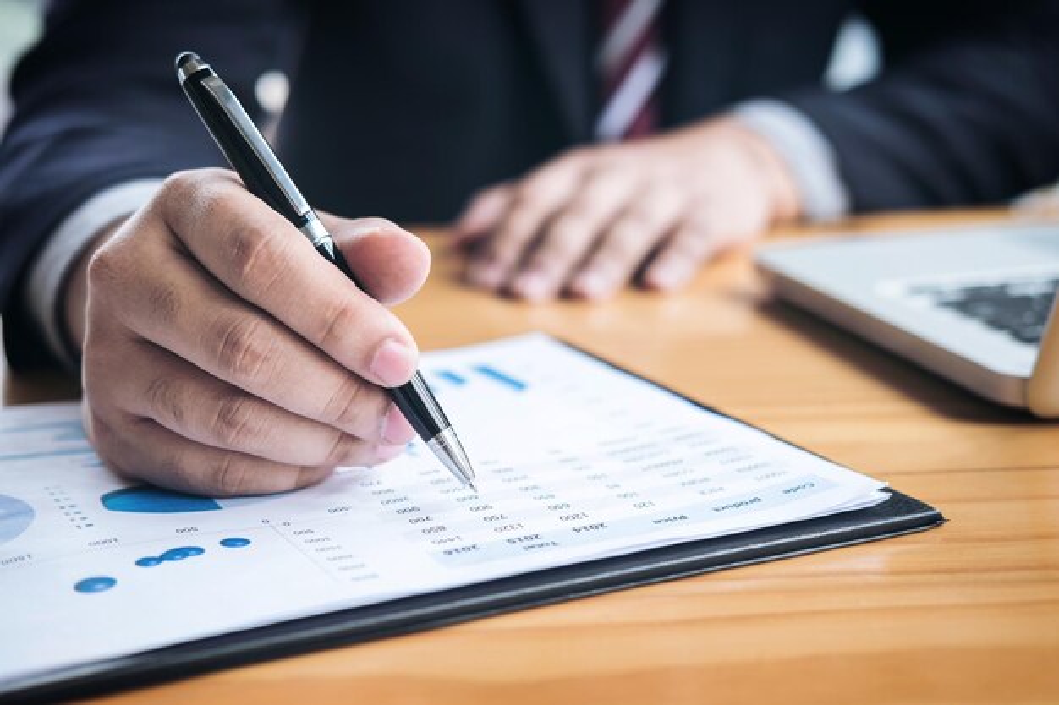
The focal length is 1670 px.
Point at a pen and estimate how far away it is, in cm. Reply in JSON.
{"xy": [308, 225], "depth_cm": 41.6}
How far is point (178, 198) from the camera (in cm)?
42.2
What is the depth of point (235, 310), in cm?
41.2
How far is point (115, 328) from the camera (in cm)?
43.0
